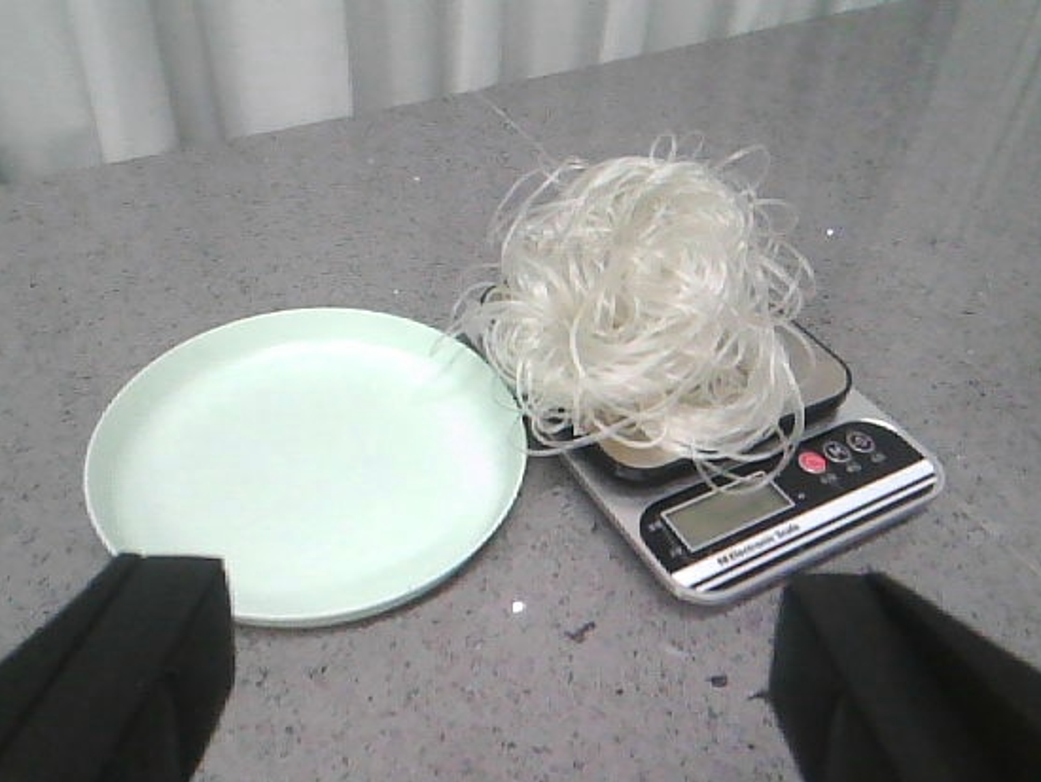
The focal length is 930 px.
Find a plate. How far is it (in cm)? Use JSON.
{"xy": [334, 453], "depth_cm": 41.7}
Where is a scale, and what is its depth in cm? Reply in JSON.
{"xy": [860, 474], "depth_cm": 40.3}
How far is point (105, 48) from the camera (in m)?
0.553
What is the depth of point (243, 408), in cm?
43.6
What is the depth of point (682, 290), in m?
0.369
